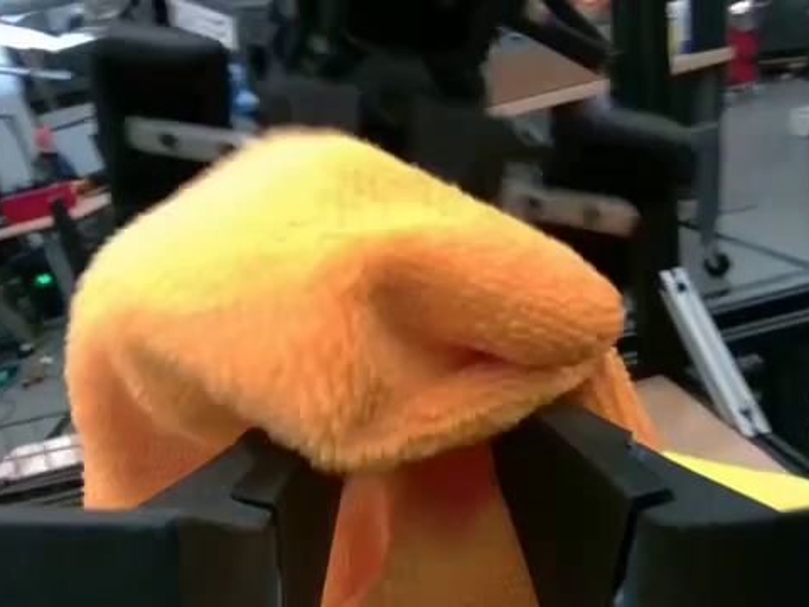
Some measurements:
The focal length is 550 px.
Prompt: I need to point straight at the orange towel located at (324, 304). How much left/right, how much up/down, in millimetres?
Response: 17 mm to the left / 29 mm up

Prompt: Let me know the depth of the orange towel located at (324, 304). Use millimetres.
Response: 78 mm

